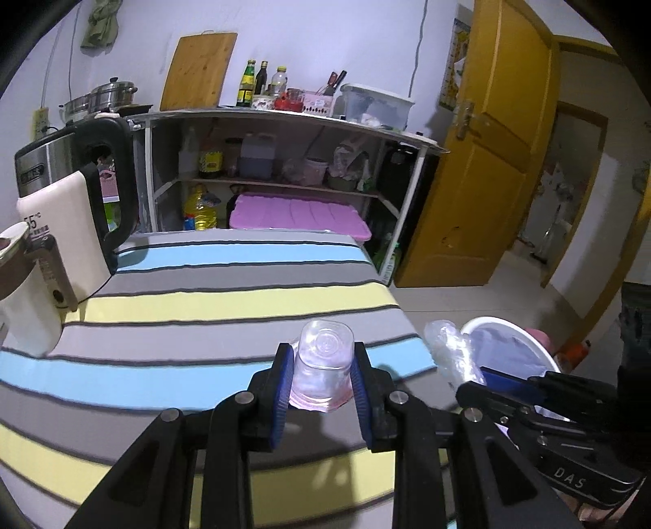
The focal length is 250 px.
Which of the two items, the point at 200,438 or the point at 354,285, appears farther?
the point at 354,285

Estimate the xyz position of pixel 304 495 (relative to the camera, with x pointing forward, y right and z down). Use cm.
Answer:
(13.6, -1.3, 15.6)

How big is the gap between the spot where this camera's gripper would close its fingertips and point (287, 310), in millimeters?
161

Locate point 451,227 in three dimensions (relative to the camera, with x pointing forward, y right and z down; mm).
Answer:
(1090, 632, -279)

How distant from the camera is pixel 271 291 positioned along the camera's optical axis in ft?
1.01

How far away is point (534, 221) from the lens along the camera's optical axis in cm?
221.0

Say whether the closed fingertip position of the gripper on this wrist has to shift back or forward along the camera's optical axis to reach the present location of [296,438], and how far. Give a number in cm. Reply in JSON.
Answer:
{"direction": "forward", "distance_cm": 4.4}

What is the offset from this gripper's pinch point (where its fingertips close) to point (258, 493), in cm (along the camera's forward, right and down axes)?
(0.0, -4.7, 11.8)

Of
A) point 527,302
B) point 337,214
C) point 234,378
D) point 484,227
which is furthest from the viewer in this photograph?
point 527,302

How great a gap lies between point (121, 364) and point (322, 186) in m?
1.08

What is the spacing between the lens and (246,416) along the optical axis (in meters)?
0.07

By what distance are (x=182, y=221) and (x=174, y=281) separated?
1.09 meters

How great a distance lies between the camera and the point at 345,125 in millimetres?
734

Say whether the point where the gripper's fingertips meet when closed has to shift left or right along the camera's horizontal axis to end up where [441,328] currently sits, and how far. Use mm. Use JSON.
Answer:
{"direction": "right", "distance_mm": 80}

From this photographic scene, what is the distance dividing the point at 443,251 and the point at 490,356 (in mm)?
932

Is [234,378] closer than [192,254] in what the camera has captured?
Yes

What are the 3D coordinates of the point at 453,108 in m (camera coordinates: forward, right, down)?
(1.034, 0.756, -1.021)

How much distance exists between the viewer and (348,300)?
32.1 cm

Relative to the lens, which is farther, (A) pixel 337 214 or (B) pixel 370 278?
(A) pixel 337 214

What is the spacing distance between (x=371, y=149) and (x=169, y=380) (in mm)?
1296

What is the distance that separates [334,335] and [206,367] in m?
0.15

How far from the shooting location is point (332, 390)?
0.12 m

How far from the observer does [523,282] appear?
5.748 ft

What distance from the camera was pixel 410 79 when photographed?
93.1cm

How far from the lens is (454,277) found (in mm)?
1336

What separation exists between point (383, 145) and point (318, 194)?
44.2cm

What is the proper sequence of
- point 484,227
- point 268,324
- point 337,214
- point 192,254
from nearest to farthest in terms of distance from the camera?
point 268,324 < point 192,254 < point 337,214 < point 484,227
